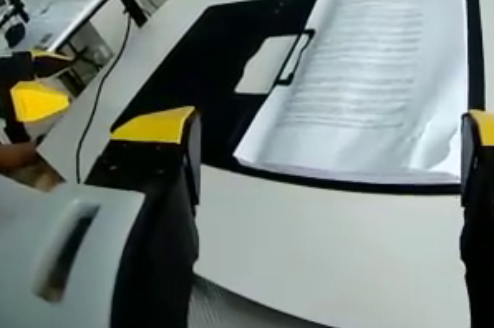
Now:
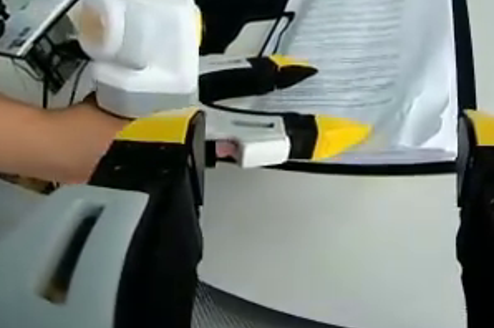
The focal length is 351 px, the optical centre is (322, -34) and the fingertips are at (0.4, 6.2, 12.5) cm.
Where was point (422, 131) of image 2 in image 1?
[432, 155]
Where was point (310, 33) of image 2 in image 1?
[329, 52]
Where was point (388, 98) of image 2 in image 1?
[401, 122]
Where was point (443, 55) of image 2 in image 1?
[456, 80]
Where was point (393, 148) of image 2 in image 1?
[404, 169]
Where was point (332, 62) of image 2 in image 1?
[348, 82]
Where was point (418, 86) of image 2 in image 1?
[430, 111]
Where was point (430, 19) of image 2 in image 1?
[445, 42]
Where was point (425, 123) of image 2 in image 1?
[434, 148]
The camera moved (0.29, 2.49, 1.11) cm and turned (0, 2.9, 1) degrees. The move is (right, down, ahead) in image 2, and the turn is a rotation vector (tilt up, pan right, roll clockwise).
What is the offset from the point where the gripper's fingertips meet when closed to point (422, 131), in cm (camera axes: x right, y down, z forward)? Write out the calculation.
Same point in image 1: (432, 155)
Lens distortion: too large to triangulate
Depth: about 22.8 cm
Right of the camera: about 7.3 cm
Down from the camera: about 12.0 cm
From the fingertips = (right, down, depth) - fingertips = (7.3, 12.0, 22.8) - (0.4, 6.2, 12.5) = (6.9, 5.8, 10.3) cm
Between the fingers? no
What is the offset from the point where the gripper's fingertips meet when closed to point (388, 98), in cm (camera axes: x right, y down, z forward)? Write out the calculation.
Same point in image 1: (401, 122)
Lens distortion: too large to triangulate
Depth: about 27.0 cm
Right of the camera: about 5.5 cm
Down from the camera: about 10.9 cm
From the fingertips = (right, down, depth) - fingertips = (5.5, 10.9, 27.0) - (0.4, 6.2, 12.5) = (5.1, 4.7, 14.5) cm
Between the fingers? no
